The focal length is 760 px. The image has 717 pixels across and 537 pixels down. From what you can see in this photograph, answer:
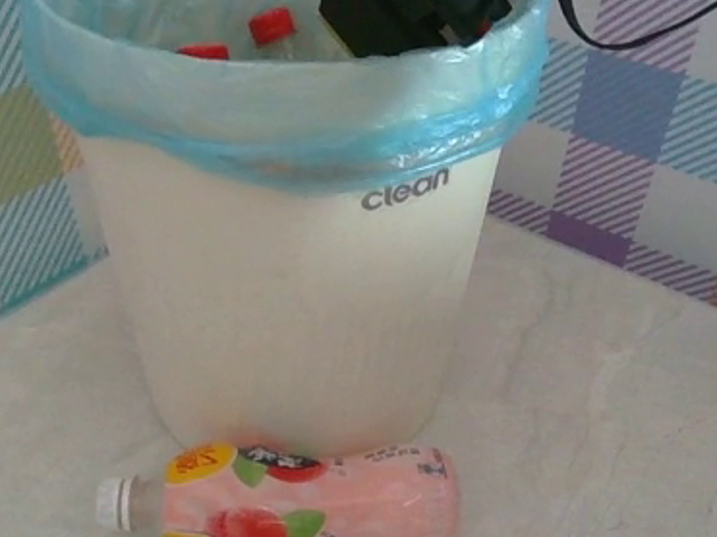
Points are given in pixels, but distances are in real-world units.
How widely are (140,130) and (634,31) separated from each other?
19.52 inches

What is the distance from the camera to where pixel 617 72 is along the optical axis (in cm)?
69.0

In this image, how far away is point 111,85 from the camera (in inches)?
12.76

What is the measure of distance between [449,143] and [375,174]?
0.123 feet

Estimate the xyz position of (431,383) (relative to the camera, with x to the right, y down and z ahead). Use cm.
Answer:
(5.0, 7.9, 51.9)

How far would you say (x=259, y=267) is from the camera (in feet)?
1.265

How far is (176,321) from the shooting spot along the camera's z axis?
1.409ft

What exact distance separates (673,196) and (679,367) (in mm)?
190

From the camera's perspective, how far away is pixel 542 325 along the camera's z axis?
0.634 m

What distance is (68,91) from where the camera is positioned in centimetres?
34.3

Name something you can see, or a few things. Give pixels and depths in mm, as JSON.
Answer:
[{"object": "pink bottle", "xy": [314, 503], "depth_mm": 427}, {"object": "bin", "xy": [294, 281], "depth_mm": 394}]

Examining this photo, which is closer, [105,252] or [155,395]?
[155,395]

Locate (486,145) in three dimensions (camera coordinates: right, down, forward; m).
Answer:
(0.061, -0.059, 0.364)

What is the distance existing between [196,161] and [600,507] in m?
0.346

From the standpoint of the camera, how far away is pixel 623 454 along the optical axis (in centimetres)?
52.8

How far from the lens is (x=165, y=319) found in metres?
0.434

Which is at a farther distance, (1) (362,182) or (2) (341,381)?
(2) (341,381)

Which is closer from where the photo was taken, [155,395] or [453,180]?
[453,180]
